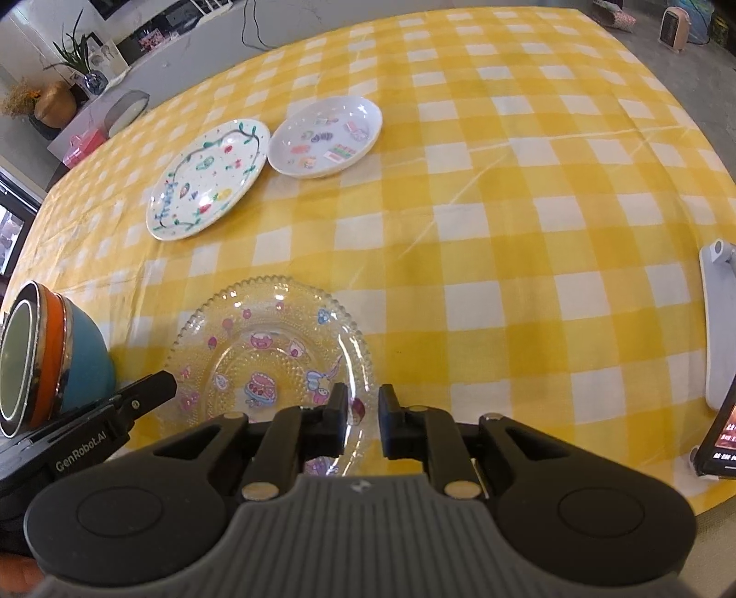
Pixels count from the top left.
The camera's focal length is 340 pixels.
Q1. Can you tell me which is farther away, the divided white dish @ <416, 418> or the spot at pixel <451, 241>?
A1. I don't see the divided white dish anywhere in the frame.

Q2. Give the pixel coordinates of a yellow checked cloth.
A2. <529, 221>

Q3. Give the pixel coordinates of a small white dish.
A3. <327, 136>

Q4. the depth at the white painted plate @ <209, 180>?
A4. The white painted plate @ <209, 180> sits about 0.285 m away.

